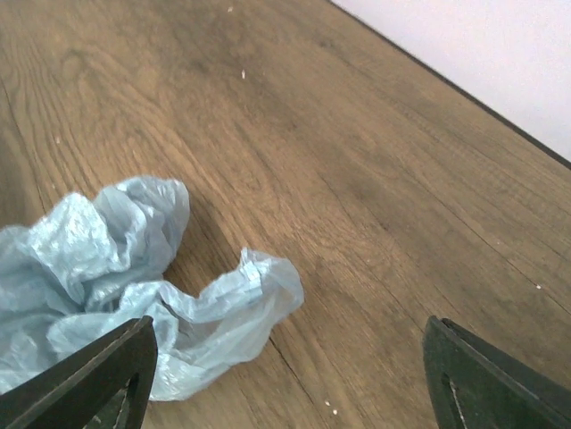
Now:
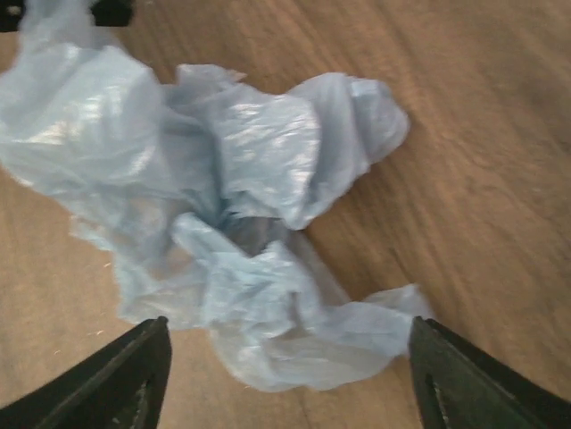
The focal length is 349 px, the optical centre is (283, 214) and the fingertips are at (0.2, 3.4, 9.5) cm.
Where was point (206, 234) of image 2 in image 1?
[76, 323]
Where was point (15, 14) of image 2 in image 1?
out of view
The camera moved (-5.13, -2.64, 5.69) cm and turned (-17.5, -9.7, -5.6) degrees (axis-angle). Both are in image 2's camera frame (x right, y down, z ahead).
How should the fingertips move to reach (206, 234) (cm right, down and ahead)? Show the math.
Match in image 1: (76, 323)
Lens distortion: small
With the camera's turn undone = (76, 323) rotated by (17.5, 9.7, 5.6) degrees = (152, 194)
Disparity in x = 152 - 206 = -54 px
Pixels from centre = 152 - 283 = -131 px
Depth = (focal length × move right - pixels from centre × move ahead) / disparity = (349 × (-5.13) - (-131) × 5.69) / (-54) = (-1790.37 - (-745.39)) / (-54) = -1044.98 / (-54) = 19.4 cm
Right of the camera = (x - centre x) × depth / focal length = (206 - 283) × 19.4 / 349 = -4.3 cm
Down from the camera = (y - centre y) × depth / focal length = (234 - 214) × 19.4 / 349 = 1.1 cm
From the fingertips = (right, down, depth) - fingertips = (-4.3, 1.1, 19.4) - (0.2, 3.4, 9.5) = (-4.5, -2.3, 9.9) cm
Between the fingers? no
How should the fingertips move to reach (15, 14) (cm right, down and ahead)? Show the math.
Match in image 1: out of view, so can't triangulate
Estimated depth ≈ 19.5 cm
Right of the camera = (x - centre x) × depth / focal length = (15 - 283) × 19.5 / 349 = -15.0 cm
Down from the camera = (y - centre y) × depth / focal length = (14 - 214) × 19.5 / 349 = -11.2 cm
From the fingertips = (right, down, depth) - fingertips = (-15.0, -11.2, 19.5) - (0.2, 3.4, 9.5) = (-15.2, -14.6, 10.0) cm
Between the fingers? no
